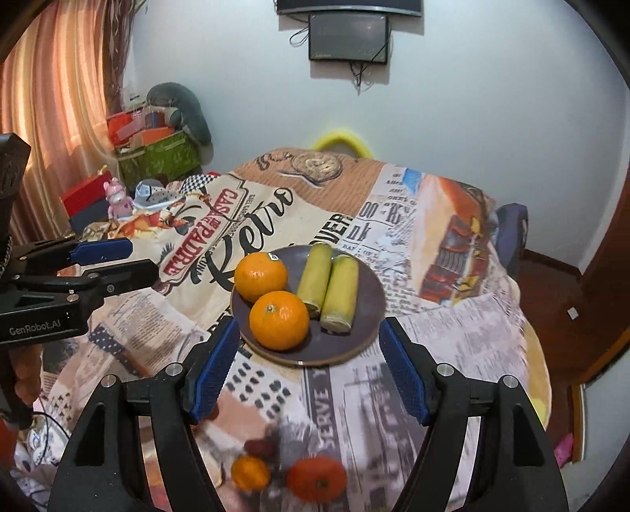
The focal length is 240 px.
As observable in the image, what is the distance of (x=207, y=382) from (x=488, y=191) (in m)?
1.56

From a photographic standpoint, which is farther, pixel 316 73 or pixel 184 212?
pixel 316 73

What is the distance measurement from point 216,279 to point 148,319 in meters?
0.12

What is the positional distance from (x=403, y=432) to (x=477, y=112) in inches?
54.57

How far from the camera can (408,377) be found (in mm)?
73

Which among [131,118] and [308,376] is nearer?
[308,376]

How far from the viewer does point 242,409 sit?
0.20 meters

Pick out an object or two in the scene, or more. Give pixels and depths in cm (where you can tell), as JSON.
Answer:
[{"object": "dark round plate", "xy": [366, 299], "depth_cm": 30.3}, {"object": "small orange fruit", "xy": [250, 473]}, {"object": "reddish-orange fruit", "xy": [317, 479]}, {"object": "dark red fruit", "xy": [260, 448], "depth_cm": 16.5}, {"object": "printed cloth", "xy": [252, 221], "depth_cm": 42.8}]

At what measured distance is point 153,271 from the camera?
0.450ft

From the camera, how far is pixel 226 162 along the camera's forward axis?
5.026ft

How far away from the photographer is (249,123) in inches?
51.13

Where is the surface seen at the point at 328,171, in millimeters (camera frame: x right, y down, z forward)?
(52, -221, 574)

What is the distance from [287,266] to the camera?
1.162ft

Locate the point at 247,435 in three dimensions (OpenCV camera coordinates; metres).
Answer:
(-0.057, 0.165, 0.182)

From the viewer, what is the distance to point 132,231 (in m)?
0.37

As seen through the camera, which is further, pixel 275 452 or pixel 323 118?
pixel 323 118

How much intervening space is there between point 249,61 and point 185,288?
54.67 inches

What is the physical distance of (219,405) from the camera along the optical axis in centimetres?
20.5
